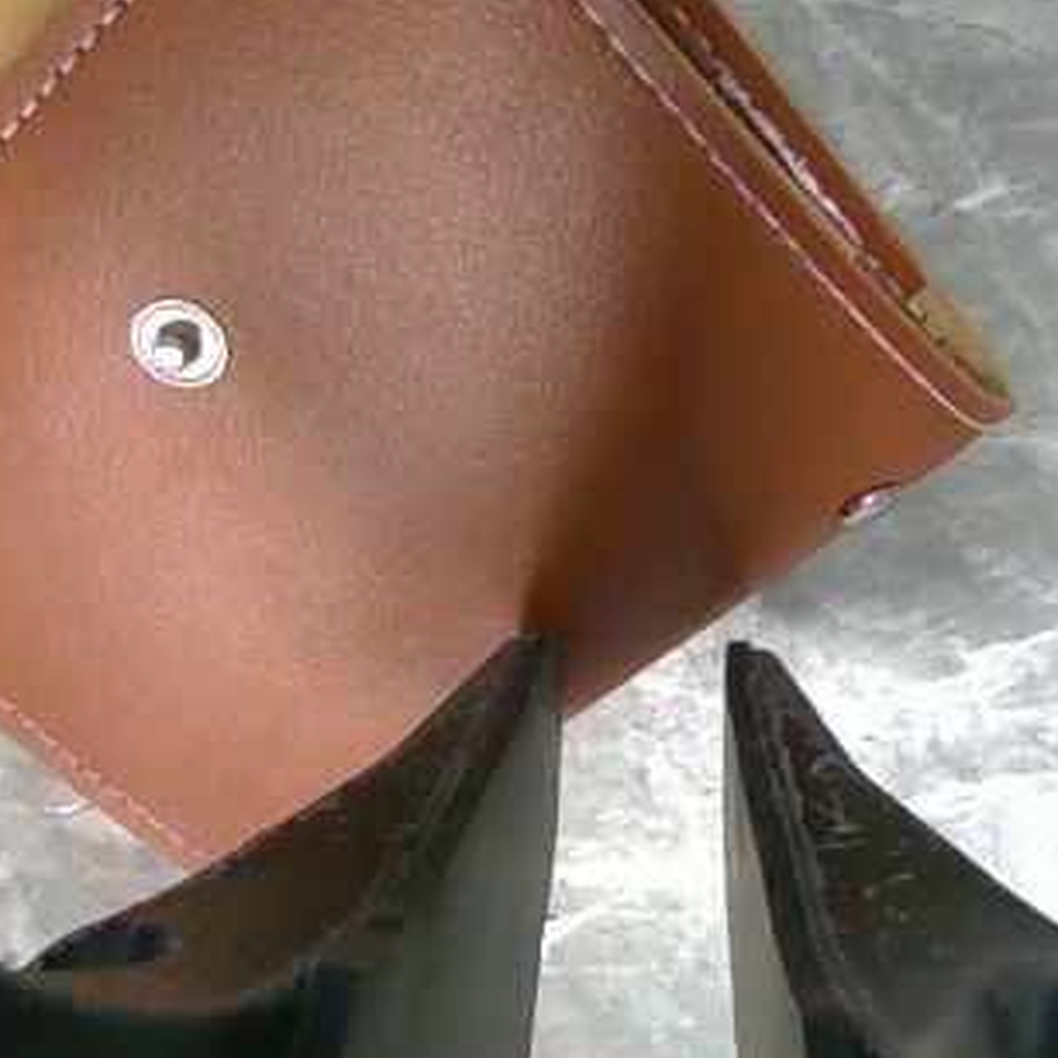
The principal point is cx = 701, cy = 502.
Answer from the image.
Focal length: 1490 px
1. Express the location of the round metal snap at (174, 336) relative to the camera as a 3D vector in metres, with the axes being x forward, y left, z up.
(0.135, 0.048, 0.015)
